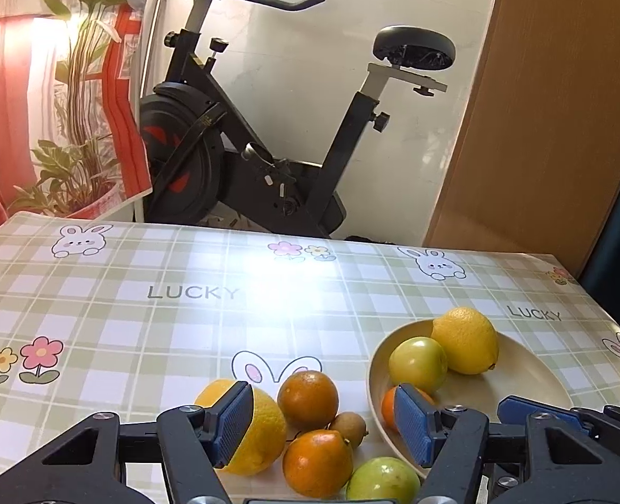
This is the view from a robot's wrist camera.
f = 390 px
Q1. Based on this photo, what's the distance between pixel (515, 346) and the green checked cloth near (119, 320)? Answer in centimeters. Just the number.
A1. 36.9

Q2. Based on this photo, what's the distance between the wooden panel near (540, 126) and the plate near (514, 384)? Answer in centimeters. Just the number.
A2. 44.9

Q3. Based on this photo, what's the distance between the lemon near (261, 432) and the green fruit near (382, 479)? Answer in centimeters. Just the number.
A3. 7.3

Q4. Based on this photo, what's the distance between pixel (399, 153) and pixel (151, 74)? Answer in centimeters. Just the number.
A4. 95.1

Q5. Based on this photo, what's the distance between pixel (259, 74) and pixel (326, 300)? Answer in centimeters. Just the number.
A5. 114.4

